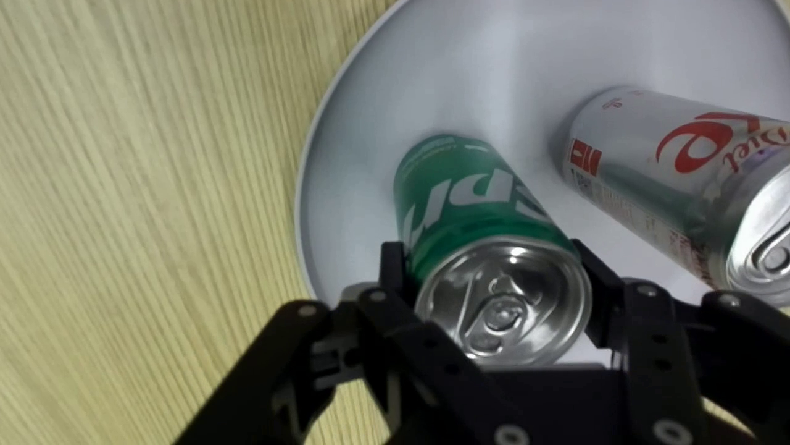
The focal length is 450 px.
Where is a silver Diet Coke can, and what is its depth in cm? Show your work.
Location: (676, 162)
Endpoints: (671, 256), (705, 104)
Size in the image = √((705 - 671)² + (256 - 104)²) = 156 px
Physical size ≈ 5.7 cm
Distance = focal length · physical size / size in the image = 450 · 5.7 / 156 = 16.4 cm
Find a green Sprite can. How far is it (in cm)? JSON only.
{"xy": [497, 274], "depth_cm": 13.6}
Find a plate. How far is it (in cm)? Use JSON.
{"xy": [484, 70], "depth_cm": 20.6}
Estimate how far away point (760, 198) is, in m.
0.127
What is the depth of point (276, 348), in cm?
10.1
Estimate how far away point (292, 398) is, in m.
0.099
